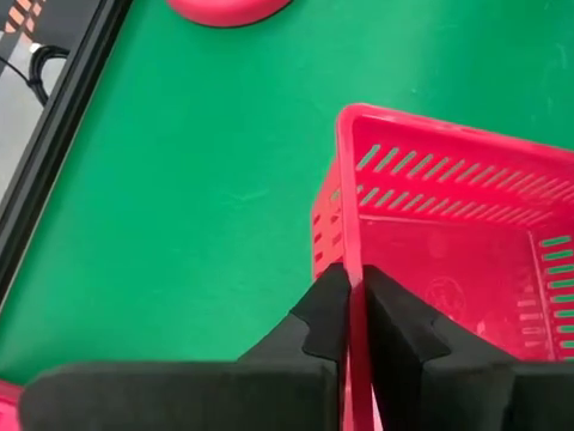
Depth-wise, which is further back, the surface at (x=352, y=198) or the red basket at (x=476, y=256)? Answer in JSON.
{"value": "red basket at (x=476, y=256)"}
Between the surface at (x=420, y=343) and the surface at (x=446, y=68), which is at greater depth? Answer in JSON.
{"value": "surface at (x=446, y=68)"}
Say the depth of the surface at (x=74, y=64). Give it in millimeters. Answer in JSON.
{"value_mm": 342}
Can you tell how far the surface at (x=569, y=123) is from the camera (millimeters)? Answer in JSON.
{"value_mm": 277}
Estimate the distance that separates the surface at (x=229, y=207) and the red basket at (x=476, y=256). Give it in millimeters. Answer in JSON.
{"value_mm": 187}
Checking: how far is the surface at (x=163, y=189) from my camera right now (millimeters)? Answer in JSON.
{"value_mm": 318}
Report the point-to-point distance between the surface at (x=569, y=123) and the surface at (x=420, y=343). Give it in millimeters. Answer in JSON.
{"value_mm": 302}
